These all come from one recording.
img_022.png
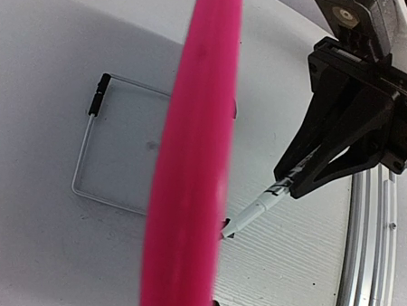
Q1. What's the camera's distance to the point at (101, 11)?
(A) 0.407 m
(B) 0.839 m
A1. A

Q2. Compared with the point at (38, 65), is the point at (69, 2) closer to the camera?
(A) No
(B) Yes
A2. A

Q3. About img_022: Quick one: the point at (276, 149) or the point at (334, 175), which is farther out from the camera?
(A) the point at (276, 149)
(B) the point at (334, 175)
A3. A

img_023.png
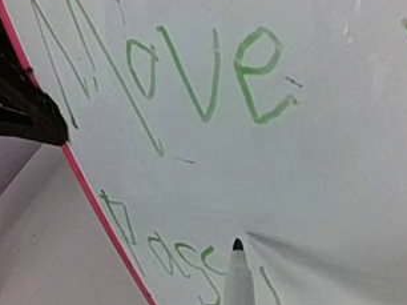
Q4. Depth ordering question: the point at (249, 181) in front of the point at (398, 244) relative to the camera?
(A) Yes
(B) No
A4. B

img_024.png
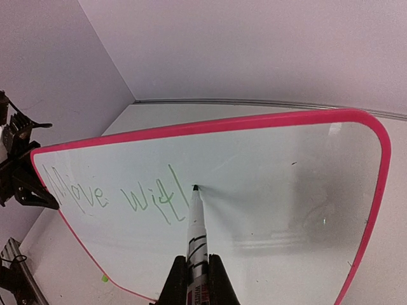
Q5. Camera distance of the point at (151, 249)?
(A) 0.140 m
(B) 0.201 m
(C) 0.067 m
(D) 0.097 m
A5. B

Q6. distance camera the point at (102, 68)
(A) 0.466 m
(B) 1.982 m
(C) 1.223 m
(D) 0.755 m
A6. D

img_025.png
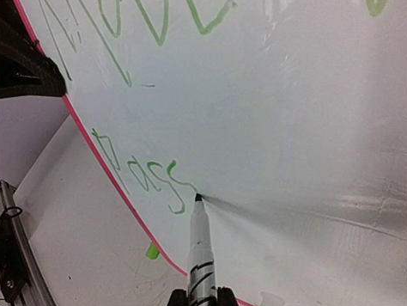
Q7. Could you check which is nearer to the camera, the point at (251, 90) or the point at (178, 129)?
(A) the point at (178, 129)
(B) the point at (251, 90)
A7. B

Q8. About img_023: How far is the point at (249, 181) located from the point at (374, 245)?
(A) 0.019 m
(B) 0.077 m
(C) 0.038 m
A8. C

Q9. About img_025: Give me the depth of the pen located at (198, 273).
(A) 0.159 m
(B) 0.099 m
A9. B

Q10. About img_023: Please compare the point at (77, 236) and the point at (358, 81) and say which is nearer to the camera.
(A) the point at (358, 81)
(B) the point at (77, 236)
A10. A

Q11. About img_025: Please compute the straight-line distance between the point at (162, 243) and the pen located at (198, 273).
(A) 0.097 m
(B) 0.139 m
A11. B

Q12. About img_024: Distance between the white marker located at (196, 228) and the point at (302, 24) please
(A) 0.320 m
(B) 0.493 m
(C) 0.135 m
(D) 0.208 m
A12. B

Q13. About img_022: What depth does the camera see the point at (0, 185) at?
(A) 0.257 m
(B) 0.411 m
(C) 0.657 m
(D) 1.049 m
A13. A

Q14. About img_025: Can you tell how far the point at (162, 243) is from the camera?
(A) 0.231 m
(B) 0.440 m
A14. A

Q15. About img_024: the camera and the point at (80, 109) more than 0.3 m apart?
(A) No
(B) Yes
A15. B

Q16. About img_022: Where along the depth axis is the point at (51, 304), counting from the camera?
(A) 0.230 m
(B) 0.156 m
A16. A

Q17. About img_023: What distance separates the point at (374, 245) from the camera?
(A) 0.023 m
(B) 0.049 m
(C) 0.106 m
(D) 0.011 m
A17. C

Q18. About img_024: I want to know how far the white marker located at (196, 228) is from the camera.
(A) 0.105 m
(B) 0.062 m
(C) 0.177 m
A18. A

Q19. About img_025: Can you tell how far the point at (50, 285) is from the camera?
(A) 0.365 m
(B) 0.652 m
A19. A

